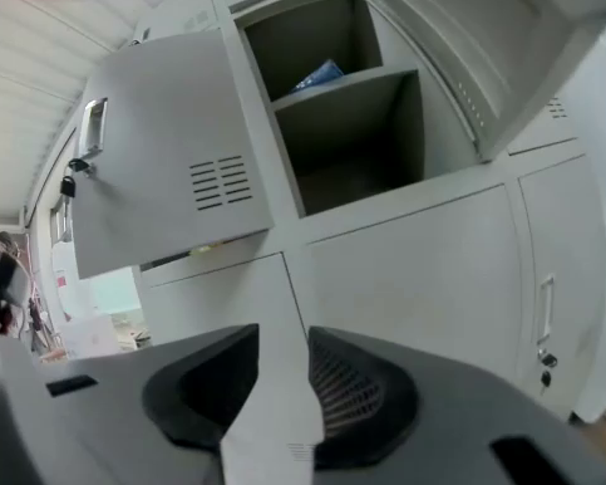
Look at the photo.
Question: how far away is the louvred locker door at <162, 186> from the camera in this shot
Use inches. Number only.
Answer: 7.4

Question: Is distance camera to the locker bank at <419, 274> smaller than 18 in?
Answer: Yes

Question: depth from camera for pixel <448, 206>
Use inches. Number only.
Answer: 7.3

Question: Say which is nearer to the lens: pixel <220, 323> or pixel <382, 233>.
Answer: pixel <382, 233>

